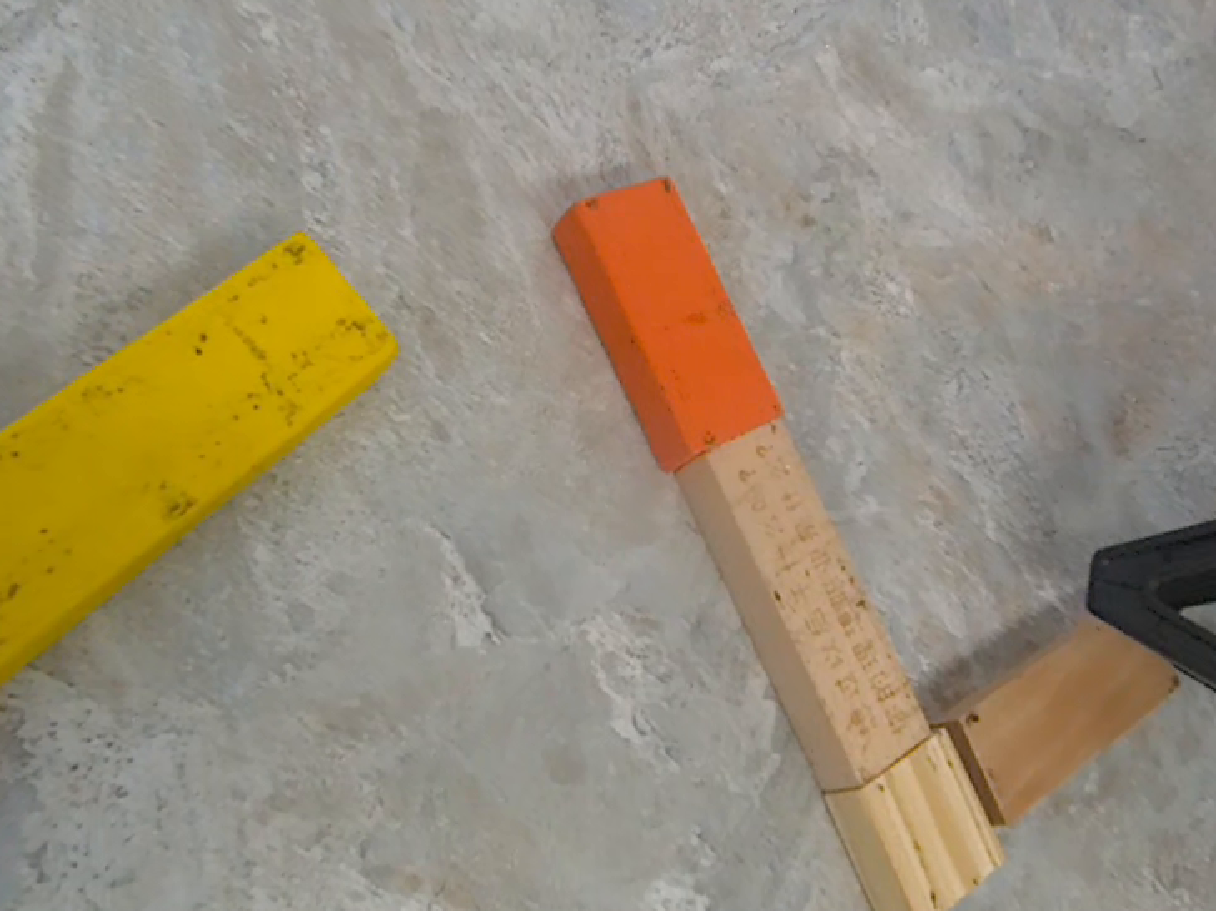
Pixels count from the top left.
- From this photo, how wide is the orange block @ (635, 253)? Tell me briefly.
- Approximately 3.0 cm.
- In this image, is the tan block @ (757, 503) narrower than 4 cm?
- yes
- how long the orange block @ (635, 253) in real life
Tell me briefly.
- 5.9 cm, roughly.
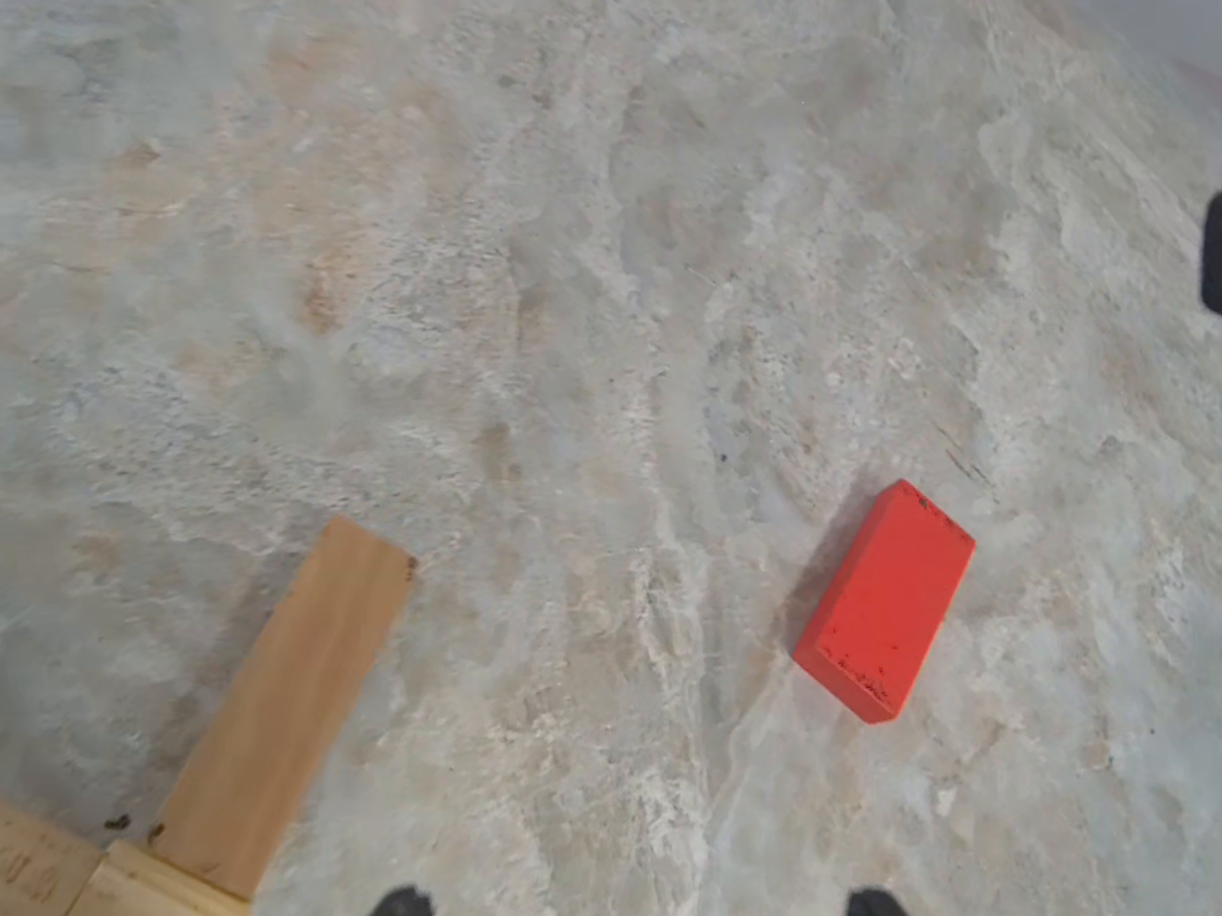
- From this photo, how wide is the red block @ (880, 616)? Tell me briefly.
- Approximately 3.3 cm.
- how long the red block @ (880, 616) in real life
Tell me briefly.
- 6.2 cm, roughly.
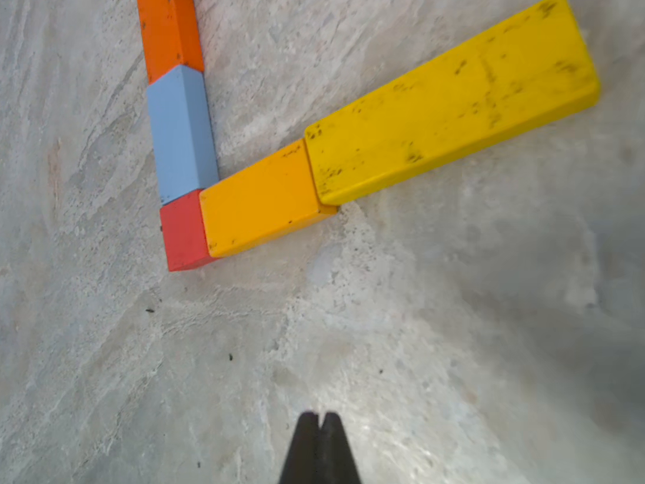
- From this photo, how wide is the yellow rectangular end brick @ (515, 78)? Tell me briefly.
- Approximately 3.1 cm.
